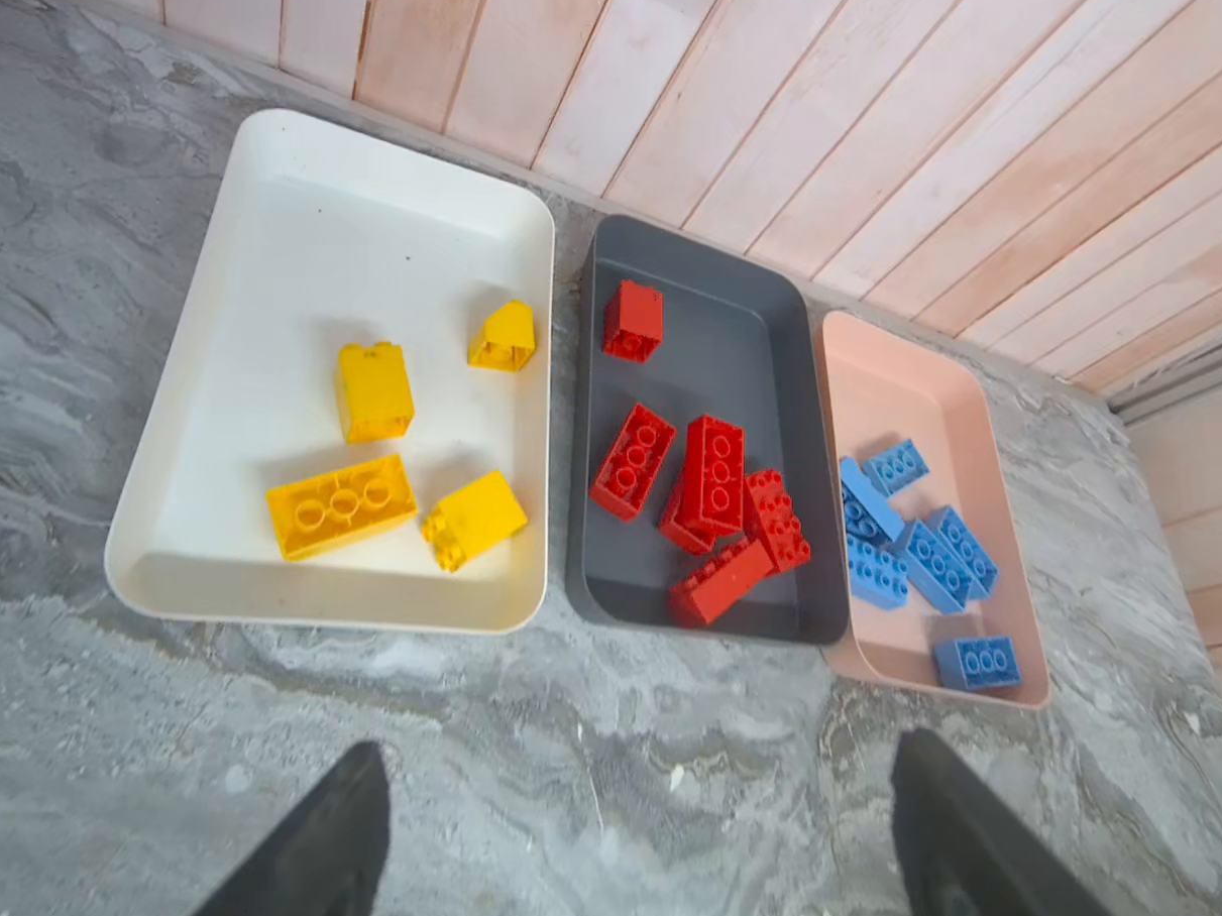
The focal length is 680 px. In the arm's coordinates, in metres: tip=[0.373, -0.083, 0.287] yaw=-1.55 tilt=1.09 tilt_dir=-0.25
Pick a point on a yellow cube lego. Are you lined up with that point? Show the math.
Yellow cube lego: pixel (503, 347)
Going straight down, the gripper lands at: (355, 828)
Gap right in the image ≈ 0.034 m
Gap up in the image ≈ 0.234 m
Image right, in the arm's axes = (cos(yaw), sin(yaw)) = (cos(-1.55), sin(-1.55)) = (0.021, -1.000)
Image up, in the arm's axes = (-sin(yaw), cos(yaw)) = (1.000, 0.021)
Move = gap right × image right + gap up × image up = 0.034 × (0.021, -1.000) + 0.234 × (1.000, 0.021) = (0.235, -0.029) m
New position = tip + move = (0.373, -0.083) + (0.235, -0.029) = (0.608, -0.112) m
Length of the move = √(0.235² + (-0.029)²) = 0.237 m
Lined up (within 0.02 m)? 0.237 ≥ 0.02, so no
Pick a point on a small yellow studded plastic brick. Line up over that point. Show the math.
Small yellow studded plastic brick: pixel (328, 510)
Going straight down, the gripper lands at: (355, 828)
Gap right in the image ≈ -0.040 m
Gap up in the image ≈ 0.126 m
Image right, in the arm's axes = (cos(yaw), sin(yaw)) = (cos(-1.55), sin(-1.55)) = (0.021, -1.000)
Image up, in the arm's axes = (-sin(yaw), cos(yaw)) = (1.000, 0.021)
Move = gap right × image right + gap up × image up = -0.040 × (0.021, -1.000) + 0.126 × (1.000, 0.021) = (0.125, 0.043) m
New position = tip + move = (0.373, -0.083) + (0.125, 0.043) = (0.498, -0.040) m
Length of the move = √(0.125² + 0.043²) = 0.132 m
Lined up already (within 0.02 m)? 0.132 ≥ 0.02, so no
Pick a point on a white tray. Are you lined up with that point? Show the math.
White tray: pixel (361, 242)
Going straight down, the gripper lands at: (355, 828)
Gap right in the image ≈ -0.057 m
Gap up in the image ≈ 0.293 m
Image right, in the arm's axes = (cos(yaw), sin(yaw)) = (cos(-1.55), sin(-1.55)) = (0.021, -1.000)
Image up, in the arm's axes = (-sin(yaw), cos(yaw)) = (1.000, 0.021)
Move = gap right × image right + gap up × image up = -0.057 × (0.021, -1.000) + 0.293 × (1.000, 0.021) = (0.292, 0.063) m
New position = tip + move = (0.373, -0.083) + (0.292, 0.063) = (0.665, -0.020) m
Length of the move = √(0.292² + 0.063²) = 0.299 m
Lined up (within 0.02 m)? 0.299 ≥ 0.02, so no
